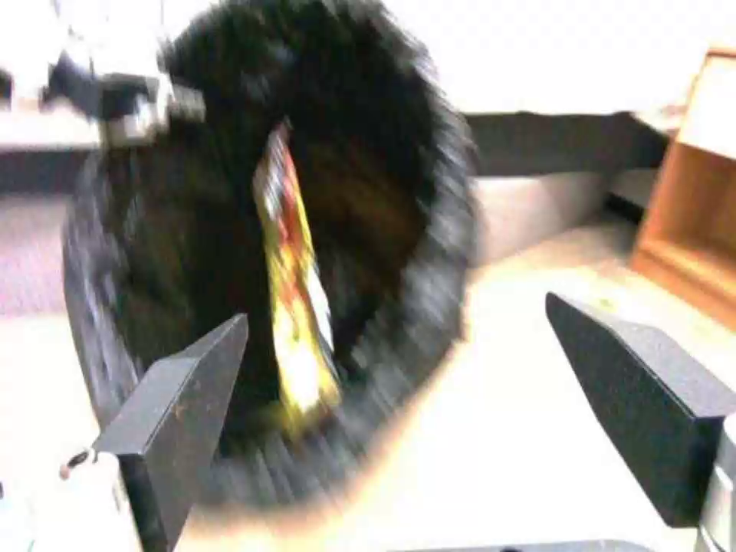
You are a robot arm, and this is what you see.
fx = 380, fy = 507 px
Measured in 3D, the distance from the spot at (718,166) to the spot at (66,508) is 53.8 inches.
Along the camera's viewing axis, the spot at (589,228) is 49.3 inches out.
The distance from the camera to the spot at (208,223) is 14.0 inches.
